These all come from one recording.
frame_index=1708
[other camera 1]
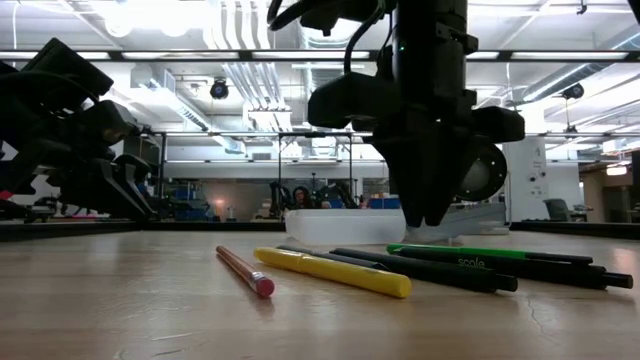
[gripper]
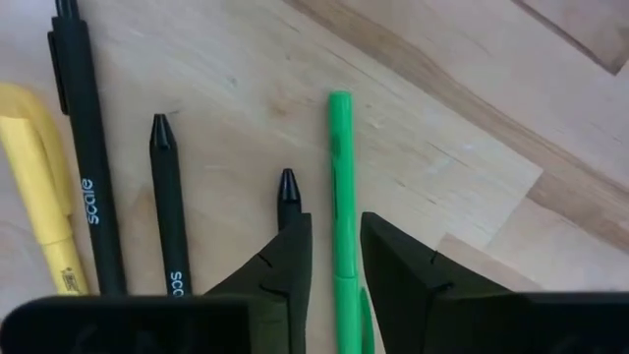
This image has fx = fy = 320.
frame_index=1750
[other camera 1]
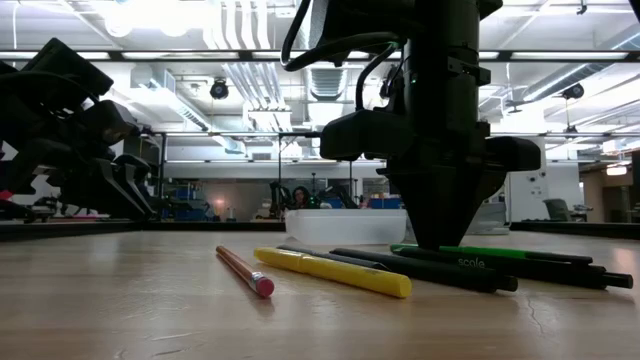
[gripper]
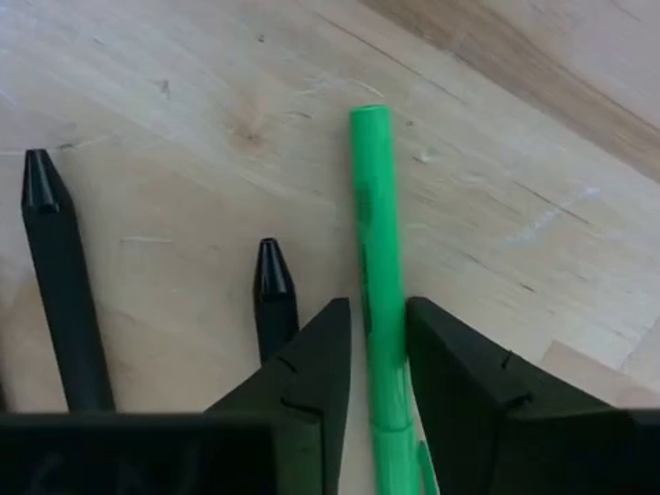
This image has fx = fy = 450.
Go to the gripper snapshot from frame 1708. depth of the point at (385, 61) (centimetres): 12.2
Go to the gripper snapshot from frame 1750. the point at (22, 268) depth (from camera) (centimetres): 10.7
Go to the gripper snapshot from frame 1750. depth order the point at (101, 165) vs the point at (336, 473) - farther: point at (101, 165)
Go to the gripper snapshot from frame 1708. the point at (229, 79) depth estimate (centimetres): 12.1
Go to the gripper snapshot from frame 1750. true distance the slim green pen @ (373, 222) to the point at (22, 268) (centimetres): 8.3
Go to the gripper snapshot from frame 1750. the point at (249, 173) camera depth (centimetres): 10.0
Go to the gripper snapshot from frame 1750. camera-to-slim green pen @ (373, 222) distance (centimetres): 9.8
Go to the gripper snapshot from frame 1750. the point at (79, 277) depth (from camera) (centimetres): 10.3
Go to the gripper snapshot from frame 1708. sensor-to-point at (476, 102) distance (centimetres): 12.6
